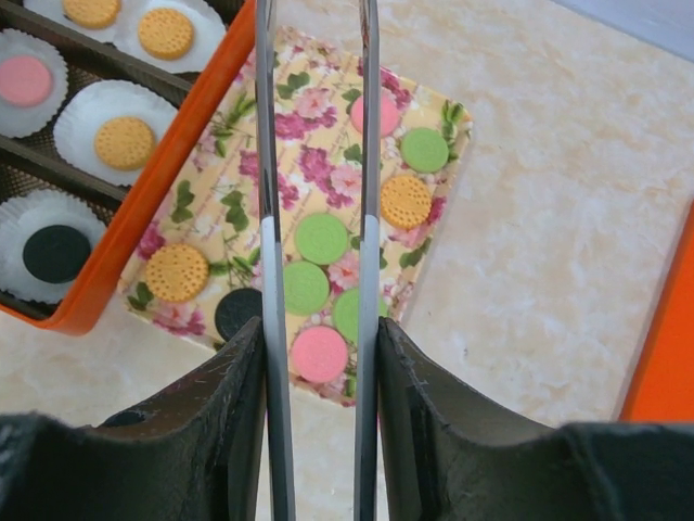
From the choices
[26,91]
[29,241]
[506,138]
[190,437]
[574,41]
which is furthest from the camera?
[574,41]

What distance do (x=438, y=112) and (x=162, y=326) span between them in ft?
1.029

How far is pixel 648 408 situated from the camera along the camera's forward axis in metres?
0.403

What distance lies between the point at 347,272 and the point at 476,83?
24.1cm

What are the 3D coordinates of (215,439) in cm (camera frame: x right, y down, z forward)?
(-2.1, 2.8, 7.2)

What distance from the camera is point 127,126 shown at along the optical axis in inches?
15.26

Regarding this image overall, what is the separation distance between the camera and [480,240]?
0.427m

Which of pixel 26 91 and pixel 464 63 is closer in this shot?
pixel 26 91

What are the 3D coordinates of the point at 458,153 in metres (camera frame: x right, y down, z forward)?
(0.101, -0.098, 0.432)

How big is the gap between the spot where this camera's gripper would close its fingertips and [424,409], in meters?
0.072

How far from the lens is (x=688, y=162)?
0.486 m

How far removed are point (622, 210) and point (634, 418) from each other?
0.195 metres

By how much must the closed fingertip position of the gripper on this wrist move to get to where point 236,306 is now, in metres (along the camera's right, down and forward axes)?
(-0.079, 0.014, 0.214)

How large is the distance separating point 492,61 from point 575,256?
21.4 cm

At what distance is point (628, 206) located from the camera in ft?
1.512

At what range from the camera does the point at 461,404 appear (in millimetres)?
83

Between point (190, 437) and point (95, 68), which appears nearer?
point (190, 437)

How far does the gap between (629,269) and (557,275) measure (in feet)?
0.245

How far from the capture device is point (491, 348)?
1.319 feet

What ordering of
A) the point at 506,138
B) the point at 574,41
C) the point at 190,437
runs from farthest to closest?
the point at 574,41, the point at 506,138, the point at 190,437

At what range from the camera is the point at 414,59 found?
0.468 metres

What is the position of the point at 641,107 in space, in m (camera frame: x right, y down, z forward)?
(0.309, -0.160, 0.495)

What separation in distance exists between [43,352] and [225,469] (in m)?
0.344

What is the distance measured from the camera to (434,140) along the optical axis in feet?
1.423

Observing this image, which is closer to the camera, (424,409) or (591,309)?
(424,409)

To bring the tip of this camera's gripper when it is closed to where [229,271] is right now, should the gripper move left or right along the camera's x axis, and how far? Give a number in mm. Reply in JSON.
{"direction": "left", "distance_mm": 89}

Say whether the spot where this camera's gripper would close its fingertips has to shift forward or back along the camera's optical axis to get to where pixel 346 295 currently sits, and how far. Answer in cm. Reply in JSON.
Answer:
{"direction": "forward", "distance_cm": 23.3}
